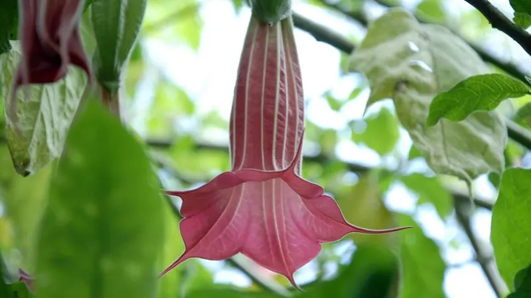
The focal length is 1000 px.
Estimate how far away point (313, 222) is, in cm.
63.7
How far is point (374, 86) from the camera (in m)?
0.729
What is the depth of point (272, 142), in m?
0.651
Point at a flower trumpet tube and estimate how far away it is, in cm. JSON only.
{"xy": [265, 169], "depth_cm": 64.1}
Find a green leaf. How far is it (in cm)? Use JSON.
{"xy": [423, 77], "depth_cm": 73.0}
